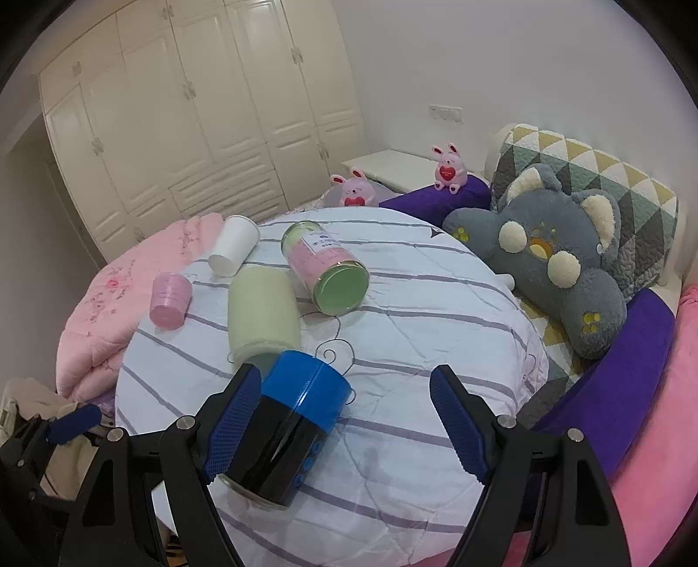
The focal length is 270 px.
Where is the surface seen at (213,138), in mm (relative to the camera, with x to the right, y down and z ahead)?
(-895, -1103, 1451)

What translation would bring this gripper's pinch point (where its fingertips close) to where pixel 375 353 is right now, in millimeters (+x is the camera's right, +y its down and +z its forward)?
(28, 15, 119)

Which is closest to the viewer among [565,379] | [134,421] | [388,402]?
[388,402]

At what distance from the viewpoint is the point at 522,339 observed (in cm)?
23.5

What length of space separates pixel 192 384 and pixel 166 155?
186.9cm

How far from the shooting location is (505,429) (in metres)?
0.067

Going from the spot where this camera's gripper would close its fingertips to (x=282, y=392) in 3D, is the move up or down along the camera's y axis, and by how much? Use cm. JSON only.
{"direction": "down", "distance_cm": 2.6}

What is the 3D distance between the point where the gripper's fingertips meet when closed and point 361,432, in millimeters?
95

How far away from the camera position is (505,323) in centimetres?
23.9

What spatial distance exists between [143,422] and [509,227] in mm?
866

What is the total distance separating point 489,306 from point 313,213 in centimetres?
37.1

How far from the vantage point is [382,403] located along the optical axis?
209mm

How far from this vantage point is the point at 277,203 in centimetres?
193.0

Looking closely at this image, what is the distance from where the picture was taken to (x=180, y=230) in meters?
1.196

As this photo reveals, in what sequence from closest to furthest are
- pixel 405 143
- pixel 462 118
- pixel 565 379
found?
pixel 565 379
pixel 462 118
pixel 405 143

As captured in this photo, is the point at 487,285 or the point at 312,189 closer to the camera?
the point at 487,285

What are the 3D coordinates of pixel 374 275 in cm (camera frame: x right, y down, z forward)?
(3.7, -2.9, 33.1)

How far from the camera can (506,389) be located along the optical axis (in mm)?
193

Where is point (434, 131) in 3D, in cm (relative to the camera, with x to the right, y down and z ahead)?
(49.4, -91.4, 120.8)

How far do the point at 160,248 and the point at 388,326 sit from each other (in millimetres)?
1257

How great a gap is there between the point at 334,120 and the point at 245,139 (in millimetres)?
673

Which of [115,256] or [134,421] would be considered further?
[115,256]

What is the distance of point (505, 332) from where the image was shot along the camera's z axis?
23.1cm

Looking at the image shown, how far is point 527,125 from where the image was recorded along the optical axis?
643 millimetres

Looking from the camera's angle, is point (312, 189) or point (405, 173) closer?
point (405, 173)

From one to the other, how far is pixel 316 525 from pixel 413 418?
113mm

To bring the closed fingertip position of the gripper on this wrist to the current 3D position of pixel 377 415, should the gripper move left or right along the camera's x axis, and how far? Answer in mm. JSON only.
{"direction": "right", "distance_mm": 26}
